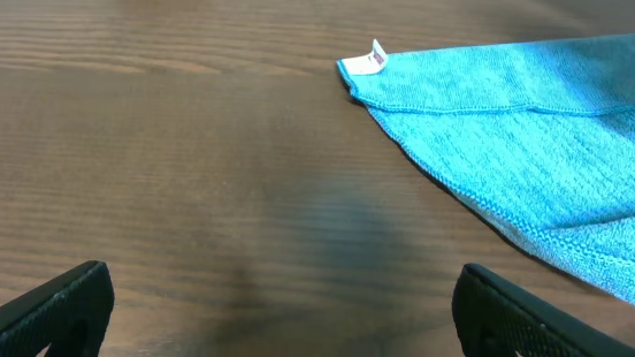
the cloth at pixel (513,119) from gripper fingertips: 26.1 centimeters
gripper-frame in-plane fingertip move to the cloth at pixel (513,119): right by 17.6 centimeters, down by 2.9 centimeters
